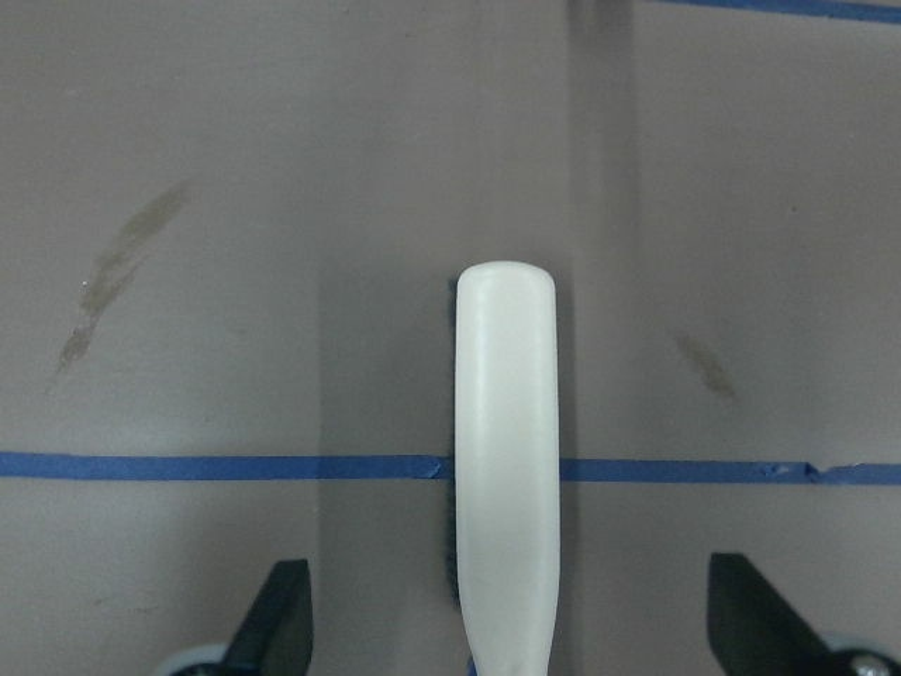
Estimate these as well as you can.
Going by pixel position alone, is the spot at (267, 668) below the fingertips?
Yes.
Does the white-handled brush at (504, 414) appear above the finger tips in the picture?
Yes.
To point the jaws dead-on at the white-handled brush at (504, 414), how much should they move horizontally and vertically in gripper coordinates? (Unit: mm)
Shift 5mm right and 21mm up.
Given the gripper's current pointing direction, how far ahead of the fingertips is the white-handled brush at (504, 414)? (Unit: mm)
The white-handled brush at (504, 414) is 81mm ahead.
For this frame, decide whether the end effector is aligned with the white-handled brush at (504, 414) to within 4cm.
yes
